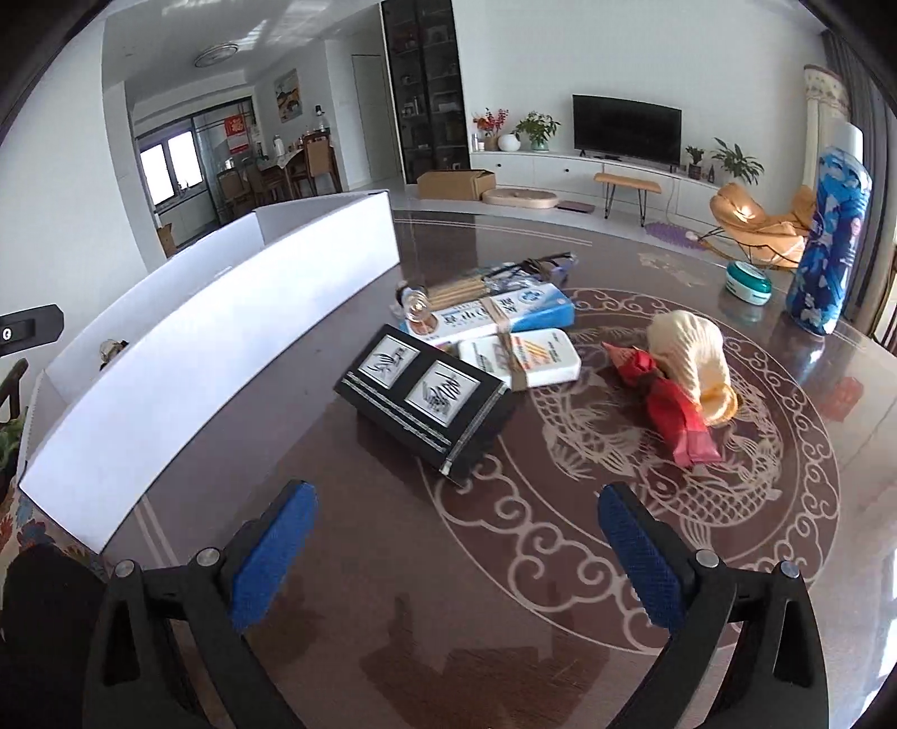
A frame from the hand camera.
Q1. Let me know the depth of the white carton seen at [522, 359]. Answer in mm.
A1. 246

Q2. will need to grip the black box seen at [421, 393], how wide is it
Answer in mm.
A2. 56

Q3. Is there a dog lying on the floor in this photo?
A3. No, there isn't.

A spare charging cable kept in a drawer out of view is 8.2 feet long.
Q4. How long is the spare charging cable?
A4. 8.2 feet

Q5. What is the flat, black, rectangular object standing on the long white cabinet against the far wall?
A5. It is a television.

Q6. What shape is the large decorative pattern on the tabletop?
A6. A circle

